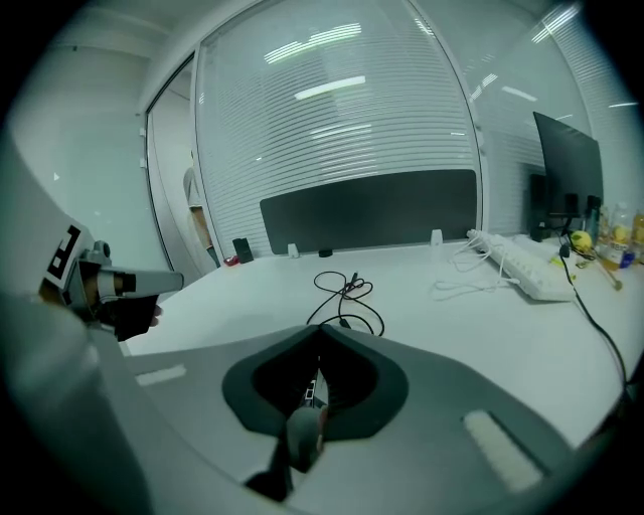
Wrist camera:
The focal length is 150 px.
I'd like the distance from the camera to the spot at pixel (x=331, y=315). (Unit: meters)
about 0.262 m
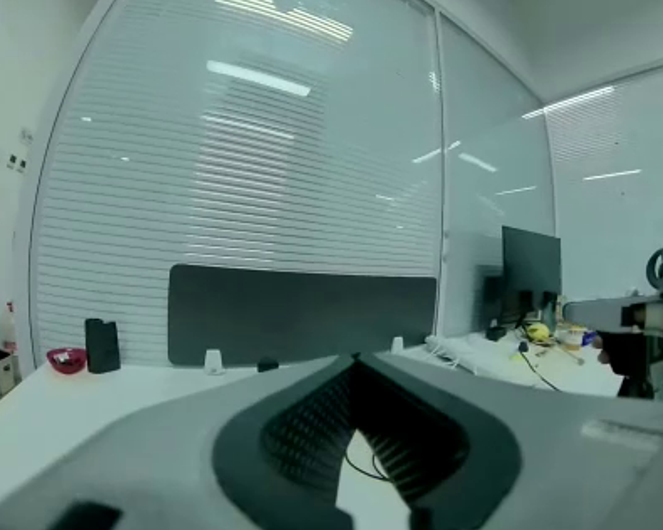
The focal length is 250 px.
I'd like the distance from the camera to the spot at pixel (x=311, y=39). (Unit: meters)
about 0.617 m
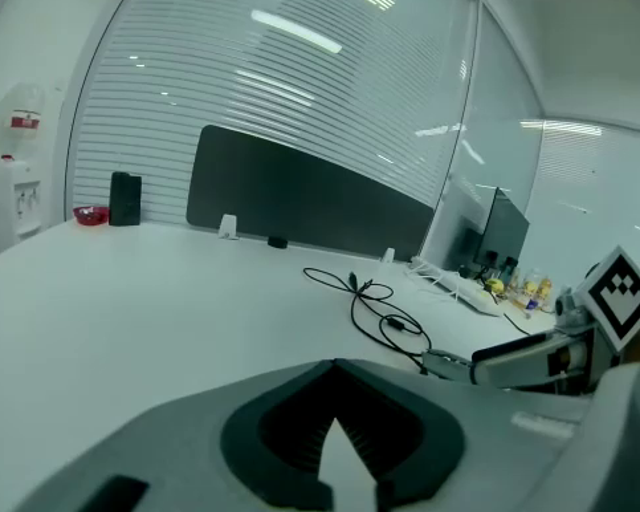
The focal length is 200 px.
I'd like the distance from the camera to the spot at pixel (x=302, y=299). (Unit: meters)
about 0.301 m
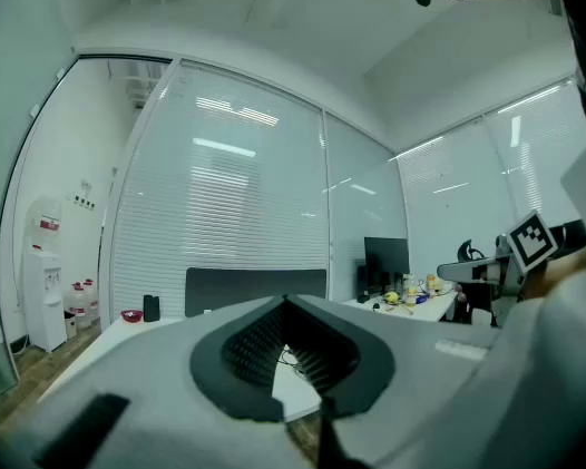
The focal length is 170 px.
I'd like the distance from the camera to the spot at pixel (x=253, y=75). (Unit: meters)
about 0.893 m
